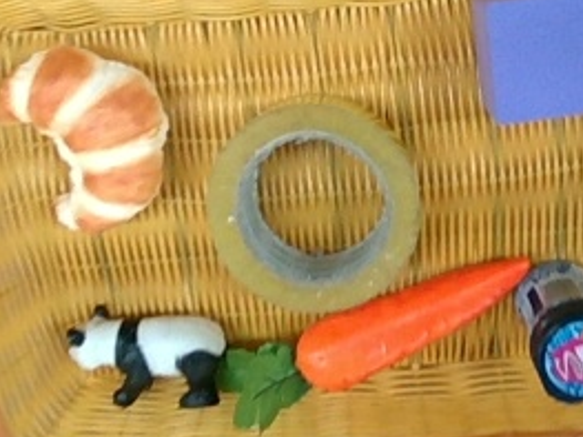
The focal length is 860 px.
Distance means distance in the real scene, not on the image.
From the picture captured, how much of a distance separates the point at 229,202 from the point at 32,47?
0.14 meters

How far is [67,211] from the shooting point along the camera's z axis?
0.49 metres

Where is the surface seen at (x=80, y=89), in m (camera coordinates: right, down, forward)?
(-0.106, -0.066, 0.450)

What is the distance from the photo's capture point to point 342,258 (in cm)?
48.9

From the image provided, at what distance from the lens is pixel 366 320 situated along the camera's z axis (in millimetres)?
486

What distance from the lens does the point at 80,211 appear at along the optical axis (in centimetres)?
47.9

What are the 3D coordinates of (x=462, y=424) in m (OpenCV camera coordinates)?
(0.096, 0.115, 0.476)

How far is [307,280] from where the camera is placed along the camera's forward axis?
46.3 centimetres

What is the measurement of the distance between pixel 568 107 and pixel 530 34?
1.60 inches

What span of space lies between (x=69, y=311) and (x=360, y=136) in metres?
0.22

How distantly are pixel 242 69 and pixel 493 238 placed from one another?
0.17 m

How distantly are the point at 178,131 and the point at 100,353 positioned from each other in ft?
0.44

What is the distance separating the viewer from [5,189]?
50.7 centimetres

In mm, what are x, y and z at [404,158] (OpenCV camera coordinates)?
(59, -31, 441)

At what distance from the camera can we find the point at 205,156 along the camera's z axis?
1.641ft

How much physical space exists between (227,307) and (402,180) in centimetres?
14.5

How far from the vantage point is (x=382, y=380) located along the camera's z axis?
0.52 m

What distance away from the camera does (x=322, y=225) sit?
0.50 m
